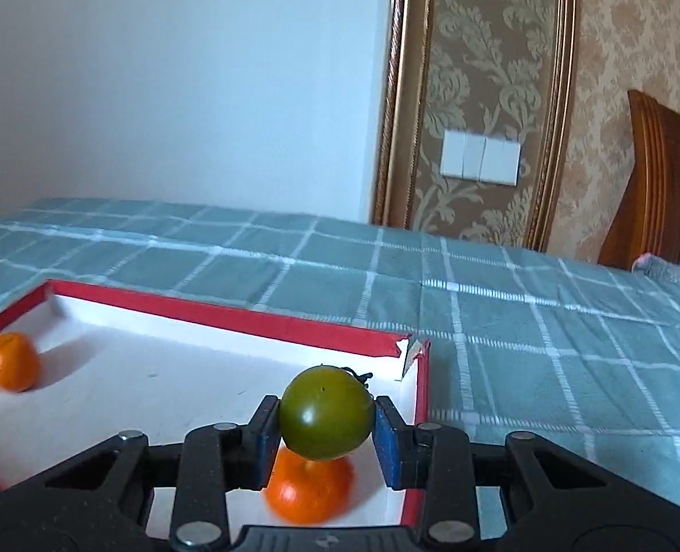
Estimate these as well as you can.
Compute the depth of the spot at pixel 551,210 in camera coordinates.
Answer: I'd say 89.8 cm.
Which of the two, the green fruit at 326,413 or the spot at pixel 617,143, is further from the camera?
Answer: My answer is the spot at pixel 617,143.
